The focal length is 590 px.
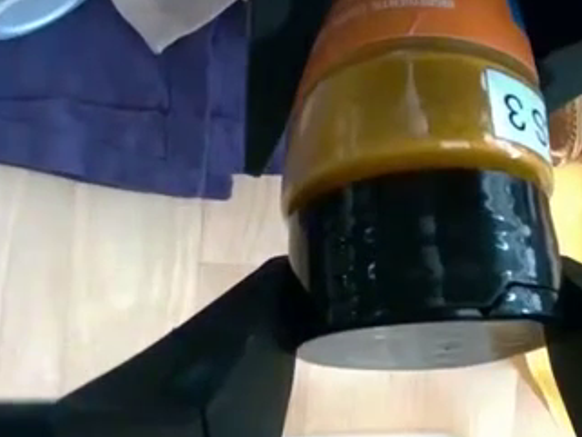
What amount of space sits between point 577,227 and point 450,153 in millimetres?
199

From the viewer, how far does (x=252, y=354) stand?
76 mm

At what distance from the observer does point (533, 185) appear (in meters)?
0.086

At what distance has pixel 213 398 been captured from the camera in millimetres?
64

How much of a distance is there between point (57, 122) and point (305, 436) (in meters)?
0.157

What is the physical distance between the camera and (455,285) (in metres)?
0.076

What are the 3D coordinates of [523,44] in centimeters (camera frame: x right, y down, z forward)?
(3.9, -2.9, 9.4)

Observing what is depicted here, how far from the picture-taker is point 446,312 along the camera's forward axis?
0.076m

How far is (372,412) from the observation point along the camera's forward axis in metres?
0.253

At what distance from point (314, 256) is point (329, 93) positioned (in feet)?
0.084

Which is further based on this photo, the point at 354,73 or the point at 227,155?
the point at 227,155

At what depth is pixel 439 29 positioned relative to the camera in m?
0.088

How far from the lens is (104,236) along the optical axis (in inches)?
9.24

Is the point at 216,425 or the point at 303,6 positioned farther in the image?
the point at 303,6

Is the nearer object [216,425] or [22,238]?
[216,425]

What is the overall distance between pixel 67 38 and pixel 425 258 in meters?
0.183

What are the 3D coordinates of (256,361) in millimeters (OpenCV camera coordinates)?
(-4, 18, 78)

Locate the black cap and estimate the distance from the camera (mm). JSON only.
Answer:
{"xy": [425, 254], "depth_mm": 78}
